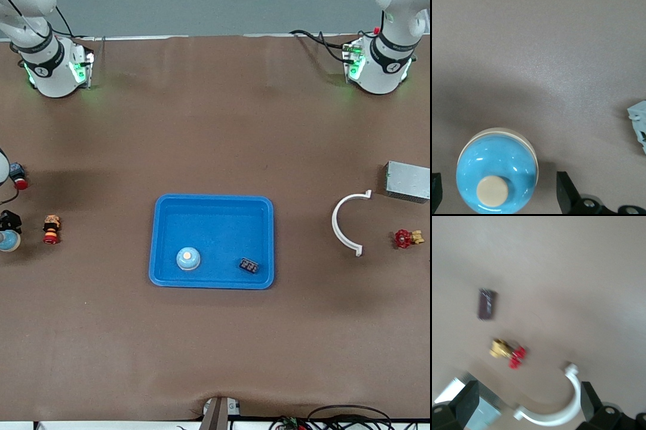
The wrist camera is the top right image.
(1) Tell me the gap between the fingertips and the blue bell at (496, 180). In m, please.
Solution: About 0.046 m from the blue bell at (496, 180).
